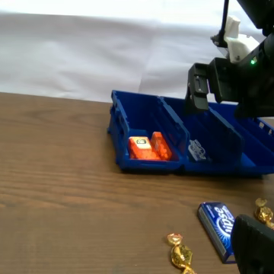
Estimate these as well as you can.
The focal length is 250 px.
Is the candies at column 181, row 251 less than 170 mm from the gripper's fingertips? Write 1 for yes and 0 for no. 0
